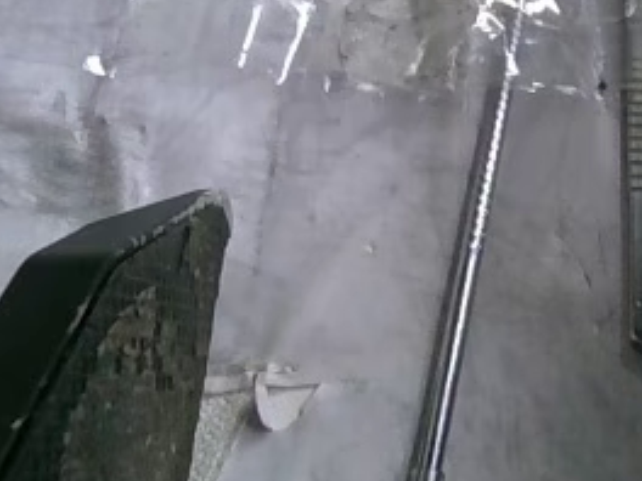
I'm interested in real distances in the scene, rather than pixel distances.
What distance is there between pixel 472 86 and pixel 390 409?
3.8cm

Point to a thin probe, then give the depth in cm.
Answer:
[470, 270], 9.3 cm

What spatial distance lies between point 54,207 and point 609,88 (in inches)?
2.42

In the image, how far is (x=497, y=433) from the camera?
0.279ft

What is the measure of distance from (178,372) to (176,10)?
0.050 metres

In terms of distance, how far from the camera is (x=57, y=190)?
10.7 centimetres

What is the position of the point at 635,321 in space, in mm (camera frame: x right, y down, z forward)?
(30, 8, 88)

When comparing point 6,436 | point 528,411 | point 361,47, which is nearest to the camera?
point 6,436

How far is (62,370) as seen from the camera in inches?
2.65

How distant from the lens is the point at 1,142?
110 millimetres

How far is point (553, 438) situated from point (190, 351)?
33mm

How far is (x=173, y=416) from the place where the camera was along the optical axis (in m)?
0.086

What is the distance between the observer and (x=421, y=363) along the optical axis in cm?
9.0

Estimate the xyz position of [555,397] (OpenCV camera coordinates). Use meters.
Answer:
(0.021, 0.014, 0.086)

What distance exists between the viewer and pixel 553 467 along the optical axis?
8.2 cm

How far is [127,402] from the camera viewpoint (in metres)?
0.077

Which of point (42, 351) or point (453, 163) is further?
point (453, 163)

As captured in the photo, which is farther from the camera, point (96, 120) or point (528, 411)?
point (96, 120)
